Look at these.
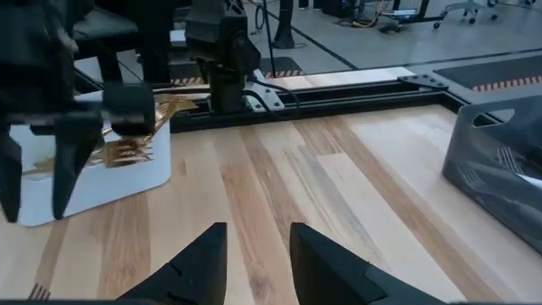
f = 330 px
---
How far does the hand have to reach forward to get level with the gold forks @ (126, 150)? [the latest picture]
21.0 cm.
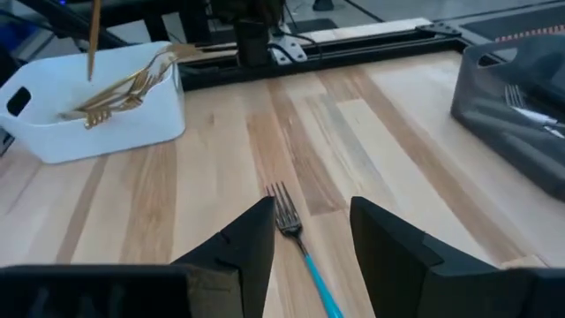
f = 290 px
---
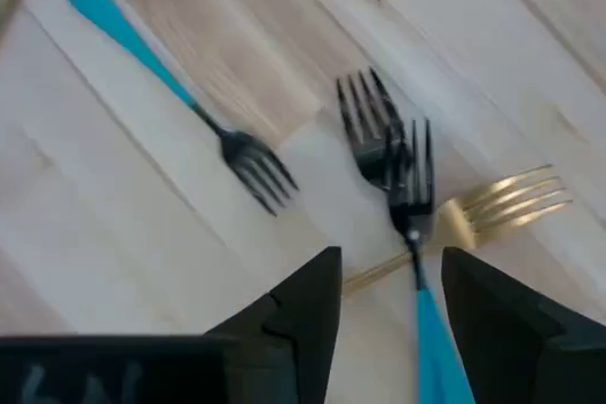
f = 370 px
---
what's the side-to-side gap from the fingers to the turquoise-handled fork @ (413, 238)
1.7 cm right.
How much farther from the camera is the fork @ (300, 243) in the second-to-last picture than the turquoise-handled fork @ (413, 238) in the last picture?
6.6 cm.
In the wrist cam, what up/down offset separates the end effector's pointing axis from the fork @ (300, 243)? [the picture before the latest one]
10.2 cm down.
